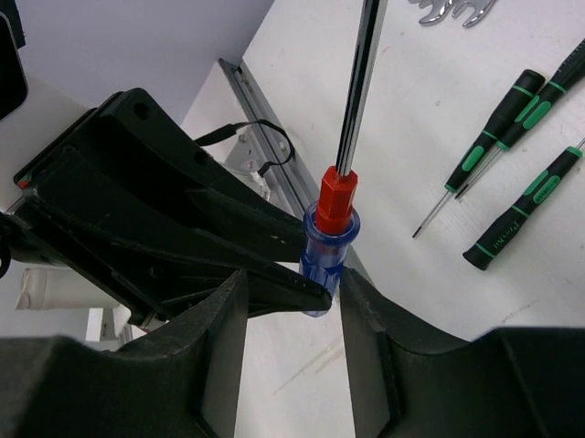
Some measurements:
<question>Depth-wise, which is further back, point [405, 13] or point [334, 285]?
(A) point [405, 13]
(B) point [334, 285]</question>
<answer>(A)</answer>
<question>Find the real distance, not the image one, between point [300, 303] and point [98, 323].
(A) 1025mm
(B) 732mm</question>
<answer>(A)</answer>
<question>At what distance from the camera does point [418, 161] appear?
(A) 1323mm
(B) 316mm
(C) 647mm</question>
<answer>(B)</answer>
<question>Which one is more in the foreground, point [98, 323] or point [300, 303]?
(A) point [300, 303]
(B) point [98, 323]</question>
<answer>(A)</answer>
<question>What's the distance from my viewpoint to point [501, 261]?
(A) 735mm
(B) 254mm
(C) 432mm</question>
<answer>(B)</answer>
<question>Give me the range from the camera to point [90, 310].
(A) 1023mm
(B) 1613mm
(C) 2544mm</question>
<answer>(A)</answer>
